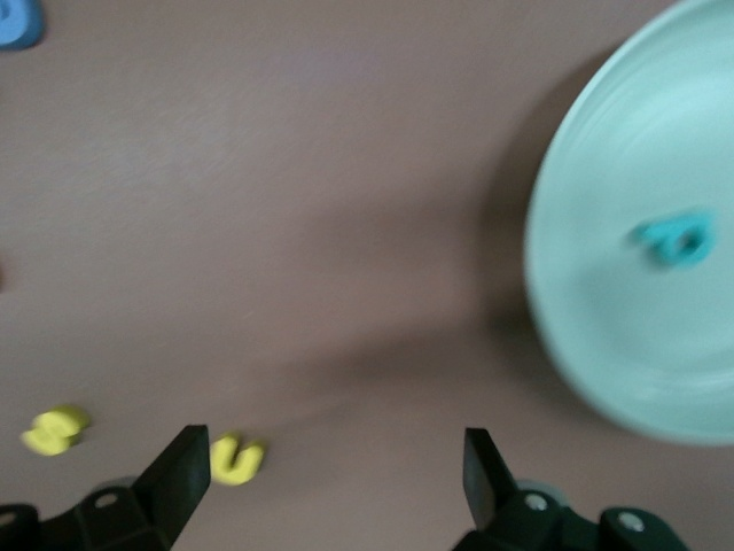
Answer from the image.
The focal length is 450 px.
I'm wondering how far the teal letter at pixel 677,241 is from pixel 553,53. 10.4 centimetres.
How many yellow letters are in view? There are two yellow letters.
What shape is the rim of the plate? Round, like a circle
how far away is the teal letter at pixel 677,241 from the camera in this shot 20.6 centimetres.
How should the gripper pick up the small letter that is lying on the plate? Come down from above and pinch it gently by its sides, without pressing on the plate.
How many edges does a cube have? Twelve edges
